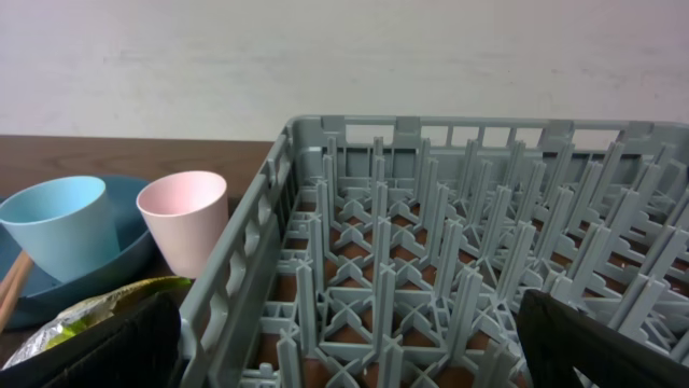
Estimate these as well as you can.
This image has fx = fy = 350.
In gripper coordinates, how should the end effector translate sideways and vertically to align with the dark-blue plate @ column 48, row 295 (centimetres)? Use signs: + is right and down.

[-22.0, 10.7]

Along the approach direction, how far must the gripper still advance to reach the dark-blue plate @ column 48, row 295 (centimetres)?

13.0

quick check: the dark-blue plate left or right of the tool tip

left

